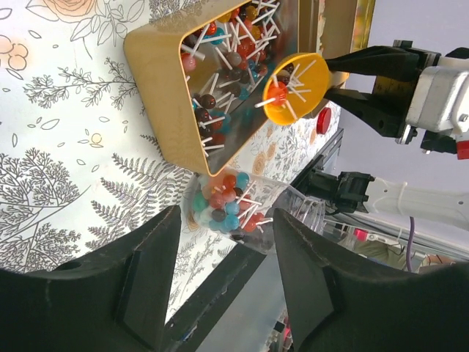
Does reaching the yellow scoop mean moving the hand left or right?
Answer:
right
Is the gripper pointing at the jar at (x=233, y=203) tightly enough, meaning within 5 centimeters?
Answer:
no
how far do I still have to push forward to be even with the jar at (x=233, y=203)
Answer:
approx. 8.1 centimeters
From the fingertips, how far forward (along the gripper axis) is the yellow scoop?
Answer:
approx. 18.8 centimeters
